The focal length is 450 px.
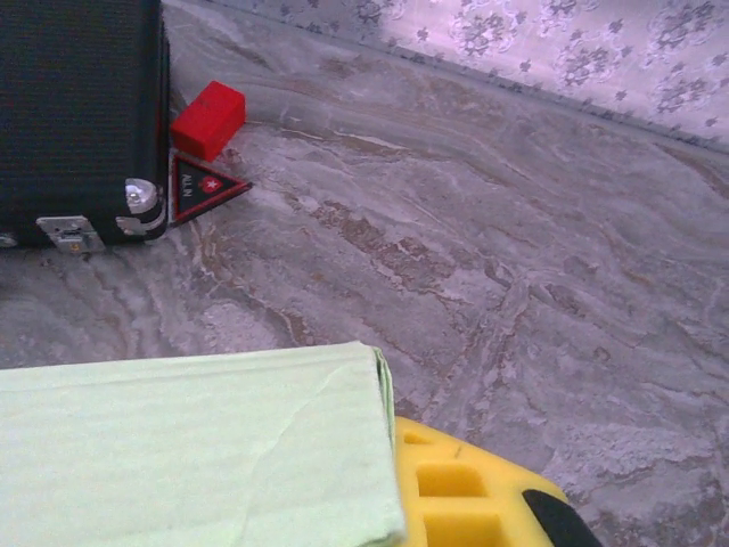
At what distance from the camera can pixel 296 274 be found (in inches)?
13.06

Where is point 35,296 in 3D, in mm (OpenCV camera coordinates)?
(-214, 15, 286)

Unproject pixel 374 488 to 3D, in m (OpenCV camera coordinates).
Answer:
(0.001, 0.028, 0.057)

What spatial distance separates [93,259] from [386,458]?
311mm

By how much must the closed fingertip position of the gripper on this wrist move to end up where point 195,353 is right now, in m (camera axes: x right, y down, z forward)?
(-0.114, 0.017, 0.199)

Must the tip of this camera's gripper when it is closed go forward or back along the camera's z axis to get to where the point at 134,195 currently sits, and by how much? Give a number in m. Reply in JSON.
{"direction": "forward", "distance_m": 0.169}

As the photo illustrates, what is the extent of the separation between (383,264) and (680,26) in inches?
14.55

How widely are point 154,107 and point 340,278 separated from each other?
0.173 meters

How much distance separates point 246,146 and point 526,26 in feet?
0.986

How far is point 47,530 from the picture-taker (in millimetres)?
49

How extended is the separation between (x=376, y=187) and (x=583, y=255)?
0.196 meters

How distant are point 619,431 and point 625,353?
66mm

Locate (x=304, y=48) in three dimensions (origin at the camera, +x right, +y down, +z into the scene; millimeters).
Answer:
(-60, -222, 435)

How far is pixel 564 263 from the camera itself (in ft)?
1.279

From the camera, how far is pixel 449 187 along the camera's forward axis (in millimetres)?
399

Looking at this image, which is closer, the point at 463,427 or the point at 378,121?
the point at 463,427

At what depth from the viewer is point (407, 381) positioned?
31.5 cm

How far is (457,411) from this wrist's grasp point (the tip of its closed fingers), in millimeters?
237

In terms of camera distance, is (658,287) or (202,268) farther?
(658,287)

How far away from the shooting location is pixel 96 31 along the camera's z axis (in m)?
0.304

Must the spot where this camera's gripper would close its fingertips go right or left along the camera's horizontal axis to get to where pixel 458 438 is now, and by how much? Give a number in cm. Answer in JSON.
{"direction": "right", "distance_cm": 6.3}

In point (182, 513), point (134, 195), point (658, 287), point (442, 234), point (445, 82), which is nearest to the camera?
point (182, 513)

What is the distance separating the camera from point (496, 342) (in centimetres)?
34.3

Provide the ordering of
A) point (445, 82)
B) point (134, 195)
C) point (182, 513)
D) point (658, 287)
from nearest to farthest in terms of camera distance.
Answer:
point (182, 513), point (134, 195), point (658, 287), point (445, 82)

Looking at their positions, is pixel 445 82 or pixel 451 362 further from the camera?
pixel 445 82

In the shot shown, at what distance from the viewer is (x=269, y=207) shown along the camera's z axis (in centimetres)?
35.1

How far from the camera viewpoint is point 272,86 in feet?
1.330
